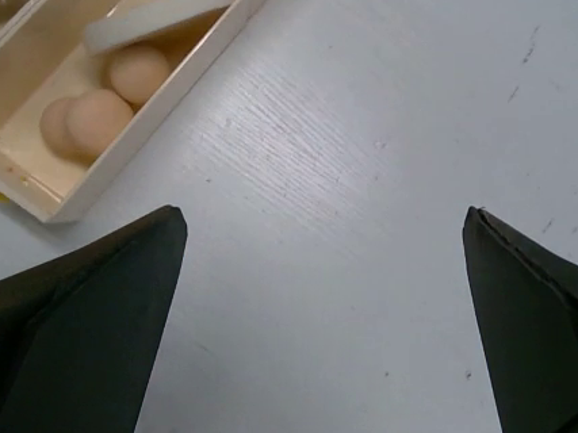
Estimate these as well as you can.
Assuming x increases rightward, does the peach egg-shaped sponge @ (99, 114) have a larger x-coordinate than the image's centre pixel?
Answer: no
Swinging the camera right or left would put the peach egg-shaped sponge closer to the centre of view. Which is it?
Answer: left
